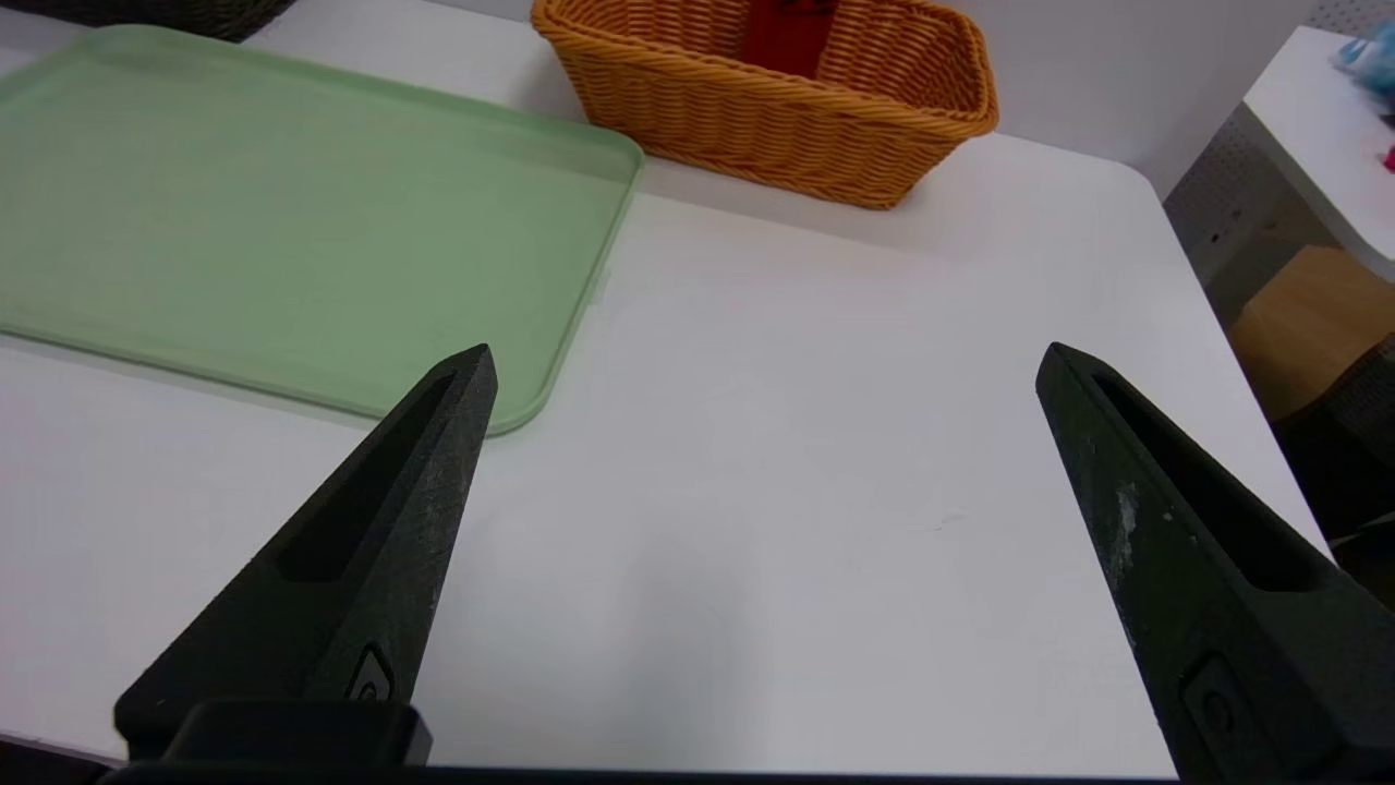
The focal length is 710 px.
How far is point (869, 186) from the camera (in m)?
0.469
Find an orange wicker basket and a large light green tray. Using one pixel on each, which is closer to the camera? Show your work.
Orange wicker basket: pixel (835, 137), depth ≈ 44.0 cm
Large light green tray: pixel (288, 221), depth ≈ 39.2 cm
Depths: 39.2 < 44.0
Closer to the camera: large light green tray
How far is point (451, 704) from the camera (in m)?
0.249
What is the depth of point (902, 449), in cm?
35.6
